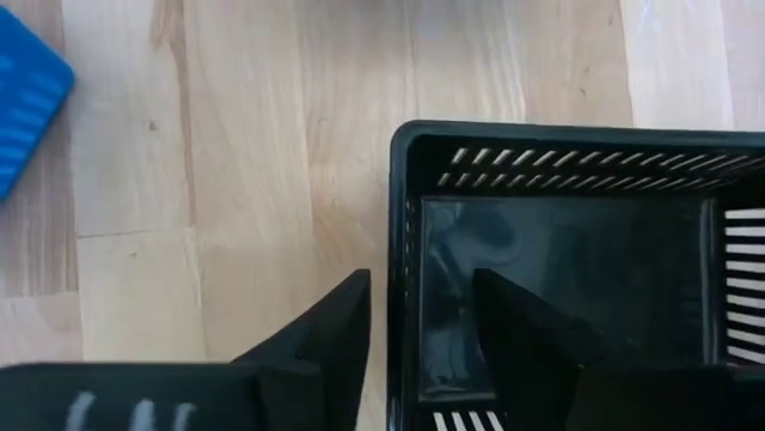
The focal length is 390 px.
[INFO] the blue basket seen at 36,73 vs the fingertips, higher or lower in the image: higher
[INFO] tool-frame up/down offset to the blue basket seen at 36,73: up: 5.6 centimetres
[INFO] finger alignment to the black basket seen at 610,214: right: 8.1 centimetres, up: 0.2 centimetres
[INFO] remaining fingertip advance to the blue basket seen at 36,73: 4.3 centimetres
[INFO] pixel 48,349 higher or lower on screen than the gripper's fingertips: lower
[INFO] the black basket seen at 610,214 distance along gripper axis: 5.1 centimetres
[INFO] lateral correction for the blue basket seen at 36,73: left: 12.9 centimetres
